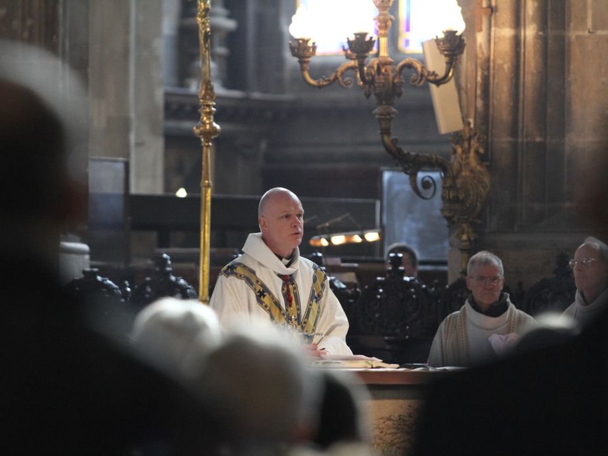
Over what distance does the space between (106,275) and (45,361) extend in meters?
18.3

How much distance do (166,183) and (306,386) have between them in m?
37.0

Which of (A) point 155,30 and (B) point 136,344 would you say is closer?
(B) point 136,344

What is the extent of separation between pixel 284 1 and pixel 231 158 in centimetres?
275

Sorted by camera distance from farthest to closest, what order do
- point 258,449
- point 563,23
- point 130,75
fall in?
1. point 130,75
2. point 563,23
3. point 258,449

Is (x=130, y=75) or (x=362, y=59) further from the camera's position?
(x=130, y=75)

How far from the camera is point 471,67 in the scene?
20.3 m

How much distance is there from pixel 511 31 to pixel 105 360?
49.9ft

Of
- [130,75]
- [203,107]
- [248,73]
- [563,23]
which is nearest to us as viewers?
[203,107]

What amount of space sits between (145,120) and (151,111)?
19cm

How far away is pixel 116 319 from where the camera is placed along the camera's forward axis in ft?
45.1

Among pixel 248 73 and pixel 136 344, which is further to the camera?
pixel 248 73

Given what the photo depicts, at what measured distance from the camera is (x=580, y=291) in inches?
542

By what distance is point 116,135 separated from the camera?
109ft

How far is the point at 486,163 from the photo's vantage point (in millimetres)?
20239

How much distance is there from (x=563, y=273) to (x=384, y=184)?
1864 centimetres

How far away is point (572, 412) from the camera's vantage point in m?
5.22

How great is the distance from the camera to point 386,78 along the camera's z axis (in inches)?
755

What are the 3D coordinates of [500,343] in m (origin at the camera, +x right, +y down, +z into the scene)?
(1.01, 0.59, 13.57)

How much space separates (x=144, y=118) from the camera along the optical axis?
37.4 m

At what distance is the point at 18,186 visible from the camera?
5404 mm

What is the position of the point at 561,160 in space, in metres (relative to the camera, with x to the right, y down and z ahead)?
(1.97, -0.51, 20.21)

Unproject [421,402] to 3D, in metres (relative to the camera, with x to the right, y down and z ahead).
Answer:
(0.24, 0.35, 5.32)
